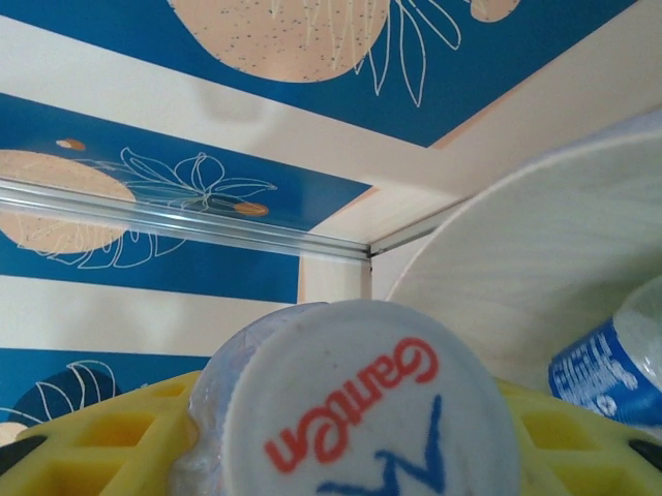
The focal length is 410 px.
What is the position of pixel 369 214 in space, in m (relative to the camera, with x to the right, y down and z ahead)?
(0.071, -0.059, 0.711)

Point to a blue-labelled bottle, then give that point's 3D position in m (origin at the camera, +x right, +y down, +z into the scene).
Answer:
(610, 372), at (0.118, 0.052, 0.169)

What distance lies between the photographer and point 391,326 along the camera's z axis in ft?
0.214

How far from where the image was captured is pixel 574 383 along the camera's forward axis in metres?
0.183

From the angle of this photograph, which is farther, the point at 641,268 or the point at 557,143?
the point at 557,143

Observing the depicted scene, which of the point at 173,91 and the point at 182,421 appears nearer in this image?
the point at 182,421

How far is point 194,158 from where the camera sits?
1.762 ft

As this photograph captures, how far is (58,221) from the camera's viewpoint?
0.658 meters

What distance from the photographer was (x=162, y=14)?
0.313 metres

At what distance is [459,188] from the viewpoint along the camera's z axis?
0.594m

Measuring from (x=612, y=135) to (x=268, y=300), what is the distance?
27.88 inches

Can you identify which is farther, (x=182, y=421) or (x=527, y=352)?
(x=527, y=352)

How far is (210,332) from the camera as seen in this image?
2.379 ft

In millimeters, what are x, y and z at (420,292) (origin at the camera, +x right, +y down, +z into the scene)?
(47, 23, 211)

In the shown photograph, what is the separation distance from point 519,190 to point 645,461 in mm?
113

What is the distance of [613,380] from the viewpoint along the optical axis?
0.547 ft

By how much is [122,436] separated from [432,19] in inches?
13.29

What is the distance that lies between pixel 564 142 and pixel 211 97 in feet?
1.284
